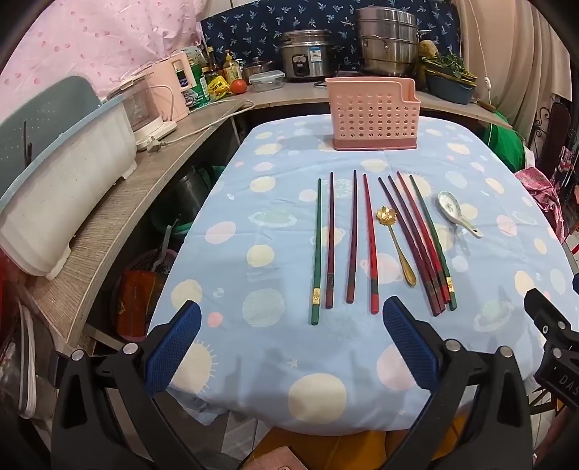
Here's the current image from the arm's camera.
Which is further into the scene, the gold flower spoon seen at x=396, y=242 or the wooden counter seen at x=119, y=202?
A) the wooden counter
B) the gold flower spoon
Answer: A
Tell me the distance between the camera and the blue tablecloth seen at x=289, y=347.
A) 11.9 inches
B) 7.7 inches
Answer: B
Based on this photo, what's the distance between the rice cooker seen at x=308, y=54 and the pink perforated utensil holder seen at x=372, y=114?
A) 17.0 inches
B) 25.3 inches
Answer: B
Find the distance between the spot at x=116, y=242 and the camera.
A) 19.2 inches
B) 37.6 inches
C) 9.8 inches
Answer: C
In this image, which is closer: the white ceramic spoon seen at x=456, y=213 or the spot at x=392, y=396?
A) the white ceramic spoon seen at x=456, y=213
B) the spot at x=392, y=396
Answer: B
